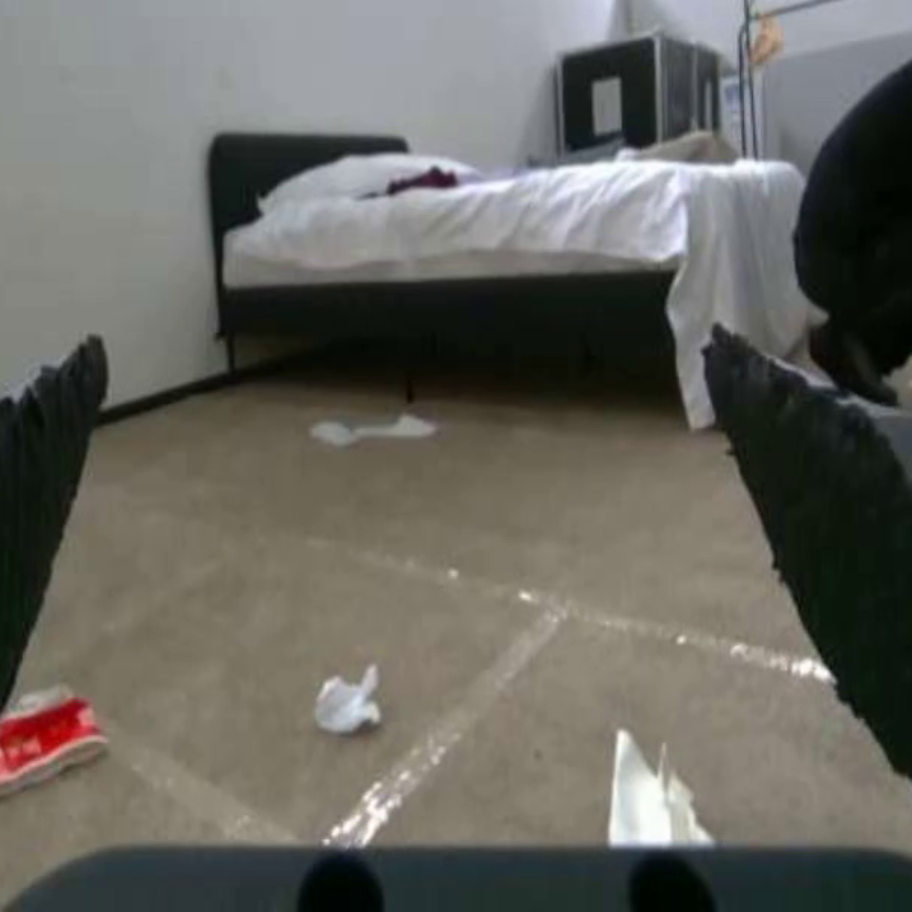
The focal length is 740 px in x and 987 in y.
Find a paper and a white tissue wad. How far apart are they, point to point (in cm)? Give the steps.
Paper: pixel (331, 433), depth ≈ 236.0 cm
White tissue wad: pixel (347, 710), depth ≈ 98.9 cm
Difference across the image ≈ 19.4 cm
Depth difference = 236.0 - 98.9 = 137.1 cm
Straight-line distance = √(difference across the image² + depth difference²) = √(19.4² + 137.1²) = 138.5 cm
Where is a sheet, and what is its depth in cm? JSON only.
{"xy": [714, 226], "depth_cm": 191.1}
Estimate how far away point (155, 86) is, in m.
2.98
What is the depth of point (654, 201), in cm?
200.5
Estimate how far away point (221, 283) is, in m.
3.25
